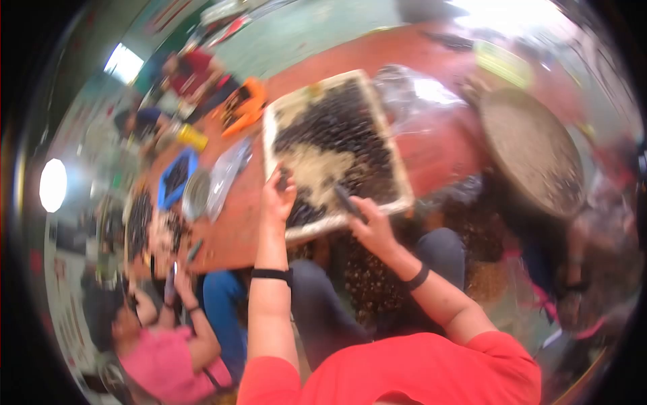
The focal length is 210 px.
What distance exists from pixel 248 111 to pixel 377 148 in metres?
0.637

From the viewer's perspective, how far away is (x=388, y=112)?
2.023 ft

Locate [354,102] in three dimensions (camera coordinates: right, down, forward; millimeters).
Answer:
(62, -366, 677)

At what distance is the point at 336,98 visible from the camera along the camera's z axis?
0.704m

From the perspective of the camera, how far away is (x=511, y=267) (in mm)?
510

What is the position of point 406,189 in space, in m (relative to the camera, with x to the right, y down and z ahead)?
(0.196, -0.042, 0.567)

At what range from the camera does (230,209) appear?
0.757 metres

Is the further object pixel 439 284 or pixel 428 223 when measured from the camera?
pixel 428 223

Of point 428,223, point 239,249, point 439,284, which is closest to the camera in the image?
point 439,284

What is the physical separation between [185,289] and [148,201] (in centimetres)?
86.3

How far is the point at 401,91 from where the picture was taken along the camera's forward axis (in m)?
0.600

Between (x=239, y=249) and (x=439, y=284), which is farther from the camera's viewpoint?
(x=239, y=249)

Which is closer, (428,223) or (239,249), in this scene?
(239,249)

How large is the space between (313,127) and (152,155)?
4.952 ft

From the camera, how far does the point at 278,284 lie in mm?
381

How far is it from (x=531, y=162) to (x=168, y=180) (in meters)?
1.697

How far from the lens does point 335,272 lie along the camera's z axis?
3.330 feet

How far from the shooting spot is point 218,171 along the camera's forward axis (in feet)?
2.329

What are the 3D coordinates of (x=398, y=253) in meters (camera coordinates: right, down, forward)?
(0.120, 0.096, 0.386)

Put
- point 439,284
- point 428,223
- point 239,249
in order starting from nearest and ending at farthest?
point 439,284 < point 239,249 < point 428,223

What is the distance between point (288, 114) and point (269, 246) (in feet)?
1.873

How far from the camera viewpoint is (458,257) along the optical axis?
1.329ft

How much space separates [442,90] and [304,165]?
0.527 m
